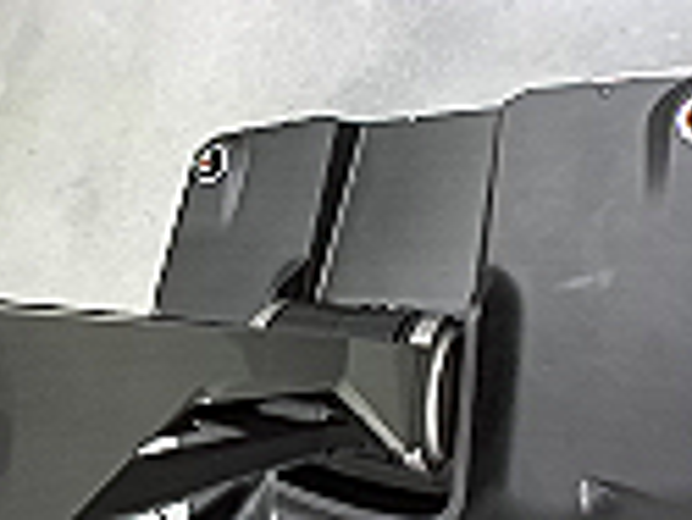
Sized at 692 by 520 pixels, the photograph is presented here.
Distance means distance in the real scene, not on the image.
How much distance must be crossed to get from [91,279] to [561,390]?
1.100 metres

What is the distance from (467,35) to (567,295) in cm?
58.2

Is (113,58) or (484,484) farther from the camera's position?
(113,58)

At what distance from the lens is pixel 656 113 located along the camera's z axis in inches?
16.22

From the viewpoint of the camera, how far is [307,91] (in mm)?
962

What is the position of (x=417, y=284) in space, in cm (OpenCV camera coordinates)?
(7.2, 2.5, 50.0)

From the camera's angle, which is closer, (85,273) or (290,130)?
(290,130)

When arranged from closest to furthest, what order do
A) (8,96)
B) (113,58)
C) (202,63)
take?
(202,63) → (113,58) → (8,96)

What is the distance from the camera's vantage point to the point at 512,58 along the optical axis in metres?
0.777

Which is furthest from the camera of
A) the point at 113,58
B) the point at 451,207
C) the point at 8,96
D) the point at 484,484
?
the point at 8,96

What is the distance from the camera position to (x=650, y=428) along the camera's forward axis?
35.1 centimetres

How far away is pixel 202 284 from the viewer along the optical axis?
24.03 inches

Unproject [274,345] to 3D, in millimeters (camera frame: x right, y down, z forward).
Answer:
(-34, 42, 242)

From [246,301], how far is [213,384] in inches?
14.23

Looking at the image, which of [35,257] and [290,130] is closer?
[290,130]

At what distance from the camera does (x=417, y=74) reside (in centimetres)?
85.3

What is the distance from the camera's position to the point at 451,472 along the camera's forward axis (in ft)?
1.347

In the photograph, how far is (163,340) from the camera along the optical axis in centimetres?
18.8

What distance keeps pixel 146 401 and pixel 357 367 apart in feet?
0.466

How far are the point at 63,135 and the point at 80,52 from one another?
9.31 inches

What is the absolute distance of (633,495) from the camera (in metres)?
0.331

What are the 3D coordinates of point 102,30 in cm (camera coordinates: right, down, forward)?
(-64.0, -60.7, 133.2)

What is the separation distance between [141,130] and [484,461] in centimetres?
109.5
